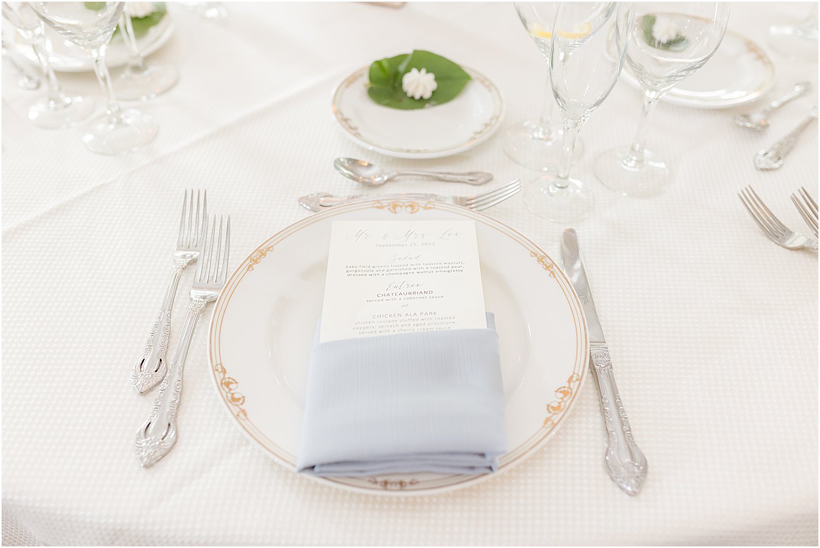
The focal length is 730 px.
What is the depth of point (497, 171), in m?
0.689
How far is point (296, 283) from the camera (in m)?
0.545
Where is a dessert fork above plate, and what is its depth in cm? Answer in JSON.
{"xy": [457, 200], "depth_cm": 63.5}
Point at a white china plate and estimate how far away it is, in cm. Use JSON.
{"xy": [293, 312], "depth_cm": 52.8}
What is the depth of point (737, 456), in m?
0.472
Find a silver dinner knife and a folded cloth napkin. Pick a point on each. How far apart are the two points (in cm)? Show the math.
Silver dinner knife: pixel (602, 371), depth ~ 50.7 cm
Folded cloth napkin: pixel (405, 404), depth ~ 44.8 cm
Difference in the image plane ~ 13.8 cm
Depth difference = 50.7 - 44.8 = 5.9 cm
Distance = sqrt(difference in the image plane**2 + depth difference**2) = sqrt(13.8**2 + 5.9**2) = 15.0 cm
